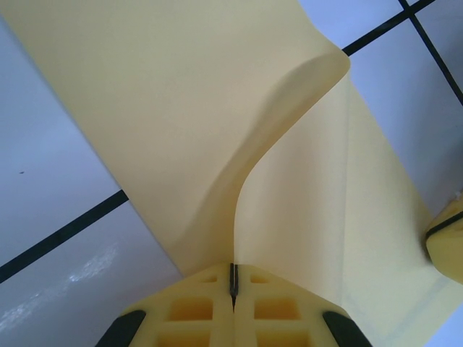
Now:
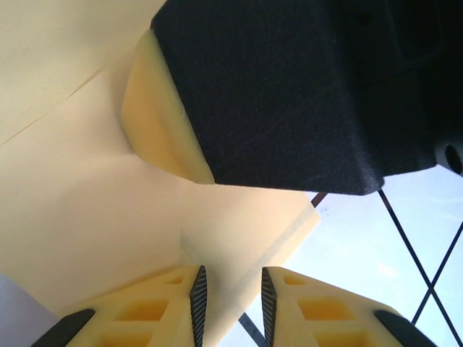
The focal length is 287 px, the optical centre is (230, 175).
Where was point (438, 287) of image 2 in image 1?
out of view
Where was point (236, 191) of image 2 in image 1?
[384, 242]
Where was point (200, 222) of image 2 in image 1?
[351, 271]
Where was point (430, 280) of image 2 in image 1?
out of view
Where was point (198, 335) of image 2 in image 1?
on the gripper
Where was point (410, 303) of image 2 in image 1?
out of view
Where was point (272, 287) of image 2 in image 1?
on the gripper
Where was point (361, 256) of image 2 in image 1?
out of view
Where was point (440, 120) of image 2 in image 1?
out of view
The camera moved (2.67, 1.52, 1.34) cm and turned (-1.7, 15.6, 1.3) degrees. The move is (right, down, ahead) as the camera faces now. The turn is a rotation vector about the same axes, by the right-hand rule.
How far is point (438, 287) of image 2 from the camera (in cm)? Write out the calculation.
In image 1: out of view, so can't triangulate
Estimated depth ≈ 17.7 cm
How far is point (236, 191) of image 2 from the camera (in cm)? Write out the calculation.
In image 1: (384, 242)
Lens distortion: small
Corrected for the turn = (384, 242) rotated by (1.7, -15.6, -1.3) degrees = (295, 225)
Shift in x = 295 - 236 = 59 px
Pixels from centre = 295 - 230 = 65 px
Depth = (focal length * move right - pixels from centre * move ahead) / shift = (287 * 2.67 - 65 * 1.34) / 59 = (766.29 - 87.1) / 59 = 679.19 / 59 = 11.5 cm
